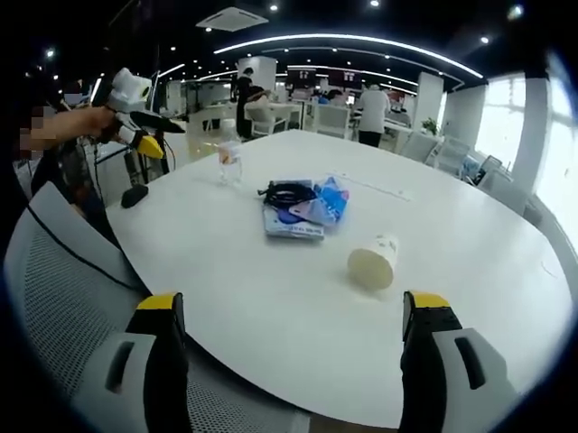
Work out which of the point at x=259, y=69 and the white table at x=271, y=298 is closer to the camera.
The white table at x=271, y=298
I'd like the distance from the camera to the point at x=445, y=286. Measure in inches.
9.9 in
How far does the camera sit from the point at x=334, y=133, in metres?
2.400 m
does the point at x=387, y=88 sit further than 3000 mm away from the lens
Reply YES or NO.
YES
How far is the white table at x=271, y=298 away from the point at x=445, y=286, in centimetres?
31.6 cm
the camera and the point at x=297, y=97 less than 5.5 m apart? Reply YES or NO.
YES
